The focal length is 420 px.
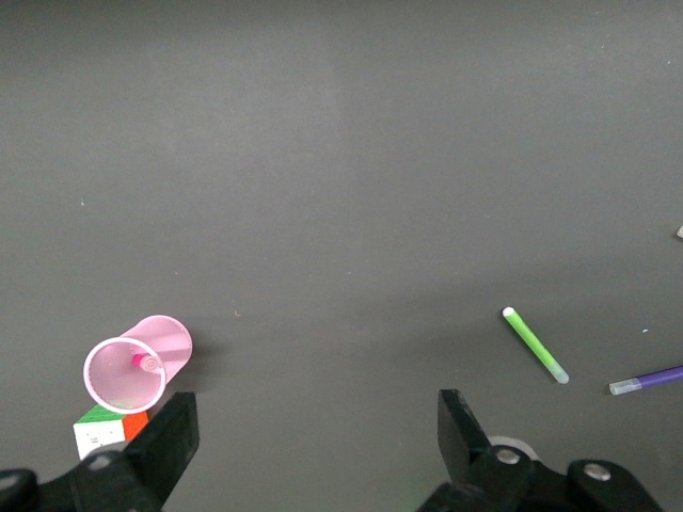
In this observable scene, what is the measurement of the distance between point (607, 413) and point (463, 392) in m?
0.204

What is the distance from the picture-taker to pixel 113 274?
1.753 ft

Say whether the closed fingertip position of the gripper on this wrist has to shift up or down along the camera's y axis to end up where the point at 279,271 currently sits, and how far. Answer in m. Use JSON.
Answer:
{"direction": "up", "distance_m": 0.048}

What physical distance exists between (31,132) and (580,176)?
68.4cm

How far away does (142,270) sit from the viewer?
0.534 metres

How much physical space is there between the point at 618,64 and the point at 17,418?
0.906 m

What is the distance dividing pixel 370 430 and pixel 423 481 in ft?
0.358

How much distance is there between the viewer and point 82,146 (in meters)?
0.508

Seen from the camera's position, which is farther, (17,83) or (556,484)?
(17,83)

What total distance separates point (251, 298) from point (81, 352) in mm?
243

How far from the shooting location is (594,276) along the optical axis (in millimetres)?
536

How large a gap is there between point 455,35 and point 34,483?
547 mm

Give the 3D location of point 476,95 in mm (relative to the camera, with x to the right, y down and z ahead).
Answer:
(160, -201, 501)

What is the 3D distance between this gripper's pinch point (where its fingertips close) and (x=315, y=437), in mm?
448

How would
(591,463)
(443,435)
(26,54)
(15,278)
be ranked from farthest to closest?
(15,278) → (26,54) → (443,435) → (591,463)

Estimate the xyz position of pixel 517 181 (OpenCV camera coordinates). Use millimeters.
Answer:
(216, -99, 517)

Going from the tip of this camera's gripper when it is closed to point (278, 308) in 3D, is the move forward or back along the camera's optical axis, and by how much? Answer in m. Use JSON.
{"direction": "forward", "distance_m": 0.378}

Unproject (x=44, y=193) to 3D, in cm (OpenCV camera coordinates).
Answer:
(-37.9, -8.5, 51.7)

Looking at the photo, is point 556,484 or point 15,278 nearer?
point 556,484

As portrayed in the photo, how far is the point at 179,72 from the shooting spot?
49.5cm

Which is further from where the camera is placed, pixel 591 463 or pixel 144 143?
pixel 144 143

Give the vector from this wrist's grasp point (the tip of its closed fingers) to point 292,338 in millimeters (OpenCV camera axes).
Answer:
(-58, 41, 385)

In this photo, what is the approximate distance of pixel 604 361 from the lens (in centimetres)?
55.4

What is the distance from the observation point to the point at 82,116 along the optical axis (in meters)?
0.503

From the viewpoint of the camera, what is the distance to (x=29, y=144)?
50.7cm

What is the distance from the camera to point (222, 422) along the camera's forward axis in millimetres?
568

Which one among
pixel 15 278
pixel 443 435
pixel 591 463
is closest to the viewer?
pixel 591 463
